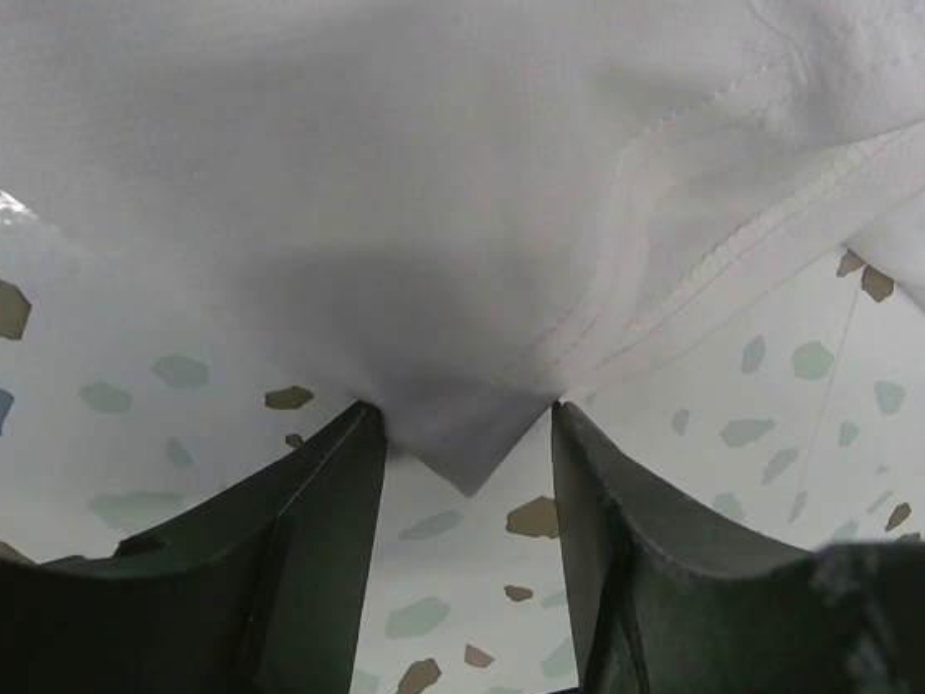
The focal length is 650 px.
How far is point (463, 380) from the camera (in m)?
0.148
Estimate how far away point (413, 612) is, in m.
0.183
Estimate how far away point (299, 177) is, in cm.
10.7
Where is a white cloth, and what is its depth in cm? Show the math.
Position in the image: (474, 159)
Opposite edges: (20, 199), (910, 199)
Size in the image = 910 - 20 = 890 px
Physical size ~ 15.9 cm
Distance from the camera = focal length * physical size / size in the image = 650 * 15.9 / 890 = 11.6 cm
